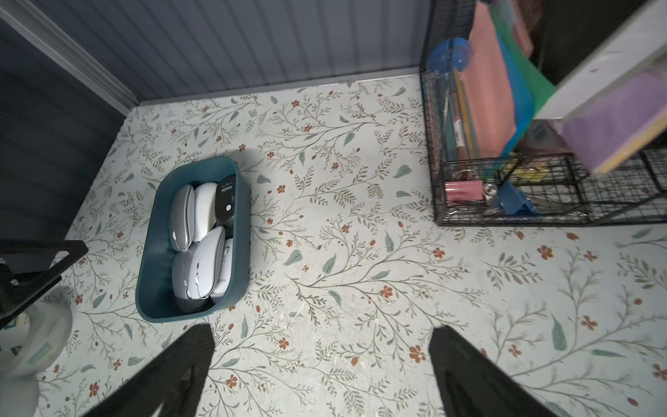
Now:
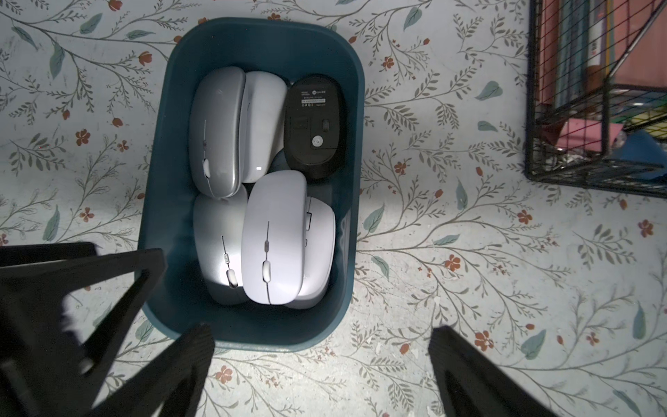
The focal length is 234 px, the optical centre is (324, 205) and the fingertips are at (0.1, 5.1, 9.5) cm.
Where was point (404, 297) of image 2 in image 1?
[352, 319]
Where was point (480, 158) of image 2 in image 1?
[400, 215]
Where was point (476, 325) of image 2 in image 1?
[409, 340]
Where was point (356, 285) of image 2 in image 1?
[318, 312]
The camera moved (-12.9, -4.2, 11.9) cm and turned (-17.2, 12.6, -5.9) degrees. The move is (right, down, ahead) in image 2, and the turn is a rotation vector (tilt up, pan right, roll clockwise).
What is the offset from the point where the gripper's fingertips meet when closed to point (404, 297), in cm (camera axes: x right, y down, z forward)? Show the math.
Match in image 1: (352, 319)
Lens distortion: small
Without the rotation = (352, 319) rotated by (17.2, -12.6, 5.9) degrees = (292, 241)
Disparity in x = 292 - 404 = -112 px
Pixels from centre = 292 - 324 = -32 px
Depth = (focal length × move right - pixels from centre × move ahead) / disparity = (234 × (-12.9) - (-32) × 11.9) / (-112) = (-3018.6 - (-380.8)) / (-112) = -2637.8 / (-112) = 23.6 cm
Right of the camera ≈ 8.1 cm
Down from the camera ≈ 8.7 cm
From the fingertips = (right, down, depth) - fingertips = (8.1, 8.7, 23.6) - (0.1, 5.1, 9.5) = (8.0, 3.6, 14.1) cm
If I closed now, would that point be between the fingertips? no
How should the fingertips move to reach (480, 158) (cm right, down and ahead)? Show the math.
Match in image 1: (400, 215)
Lens distortion: small
Without the rotation = (400, 215) rotated by (17.2, -12.6, 5.9) degrees = (349, 150)
Disparity in x = 349 - 480 = -131 px
Pixels from centre = 349 - 324 = 25 px
Depth = (focal length × move right - pixels from centre × move ahead) / disparity = (234 × (-12.9) - 25 × 11.9) / (-131) = (-3018.6 - 297.5) / (-131) = -3316.1 / (-131) = 25.3 cm
Right of the camera ≈ 16.9 cm
Down from the camera ≈ -4.7 cm
From the fingertips = (right, down, depth) - fingertips = (16.9, -4.7, 25.3) - (0.1, 5.1, 9.5) = (16.8, -9.8, 15.8) cm
If I closed now, would that point be between the fingertips? no
